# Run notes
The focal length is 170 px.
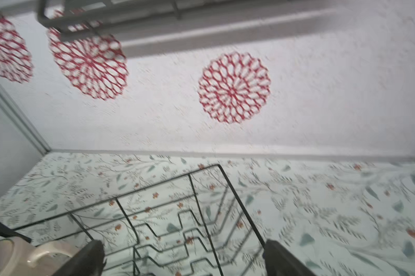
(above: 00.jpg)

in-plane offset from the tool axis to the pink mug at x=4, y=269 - 23.4 cm left; 14.5 cm down
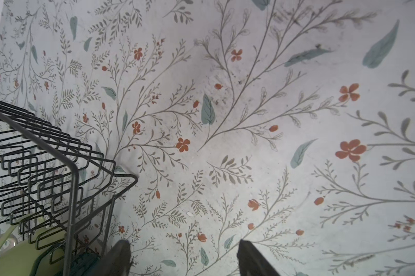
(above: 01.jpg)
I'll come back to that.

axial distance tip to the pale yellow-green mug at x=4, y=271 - 8.6 cm
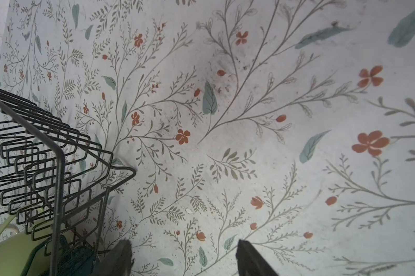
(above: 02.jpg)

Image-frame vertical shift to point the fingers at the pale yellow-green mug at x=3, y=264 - Down
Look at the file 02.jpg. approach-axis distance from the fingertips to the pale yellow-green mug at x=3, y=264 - 8.9 cm
